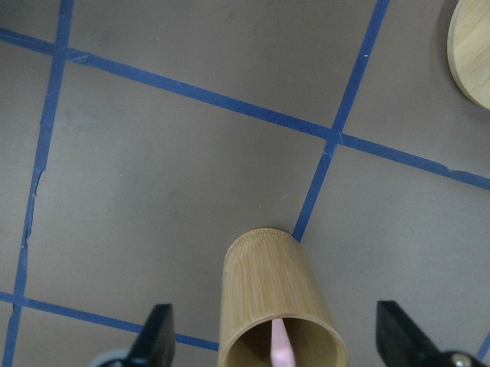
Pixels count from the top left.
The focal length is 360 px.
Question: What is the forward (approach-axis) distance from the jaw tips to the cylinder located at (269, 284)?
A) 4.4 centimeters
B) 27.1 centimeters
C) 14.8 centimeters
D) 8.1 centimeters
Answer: D) 8.1 centimeters

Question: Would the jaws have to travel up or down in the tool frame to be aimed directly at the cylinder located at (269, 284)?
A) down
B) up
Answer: A) down

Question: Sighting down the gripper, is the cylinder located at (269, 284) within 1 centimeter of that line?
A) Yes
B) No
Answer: B) No

